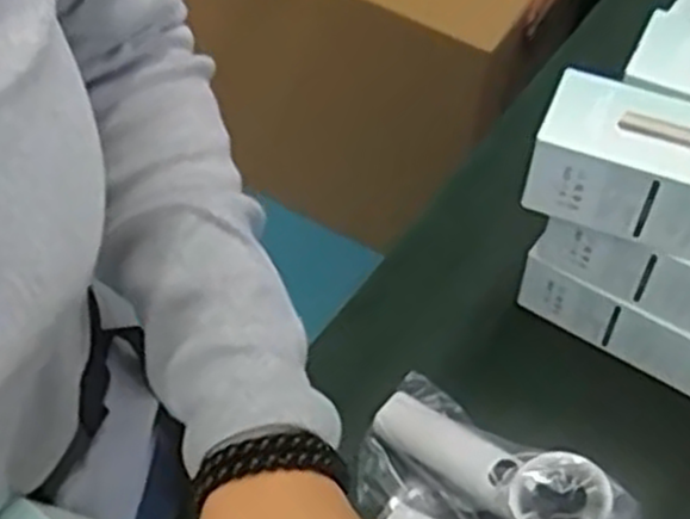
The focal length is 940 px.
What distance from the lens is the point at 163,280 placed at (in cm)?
35.2

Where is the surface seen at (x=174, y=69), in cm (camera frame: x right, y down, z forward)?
(-6.9, -7.5, 39.8)

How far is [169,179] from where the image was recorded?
0.37 metres

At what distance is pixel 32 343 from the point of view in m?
0.26

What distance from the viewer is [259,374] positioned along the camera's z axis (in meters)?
0.33

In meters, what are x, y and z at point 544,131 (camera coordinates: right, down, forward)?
(0.109, -0.068, 0.526)

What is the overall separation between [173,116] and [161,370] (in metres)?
0.10

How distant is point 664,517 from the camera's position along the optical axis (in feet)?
1.91

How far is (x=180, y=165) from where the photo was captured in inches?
14.75

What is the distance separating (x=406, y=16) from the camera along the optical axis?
130.2 cm

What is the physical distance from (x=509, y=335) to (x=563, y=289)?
0.200 feet

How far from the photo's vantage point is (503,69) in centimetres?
123.1

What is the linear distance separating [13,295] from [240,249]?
0.12 meters

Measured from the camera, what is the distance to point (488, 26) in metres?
1.24

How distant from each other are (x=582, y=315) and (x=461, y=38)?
684 mm

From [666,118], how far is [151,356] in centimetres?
33.4

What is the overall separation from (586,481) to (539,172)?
7.03 inches

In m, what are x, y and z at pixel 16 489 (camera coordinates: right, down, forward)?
(-0.130, 0.091, 0.366)

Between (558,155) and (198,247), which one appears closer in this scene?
(198,247)
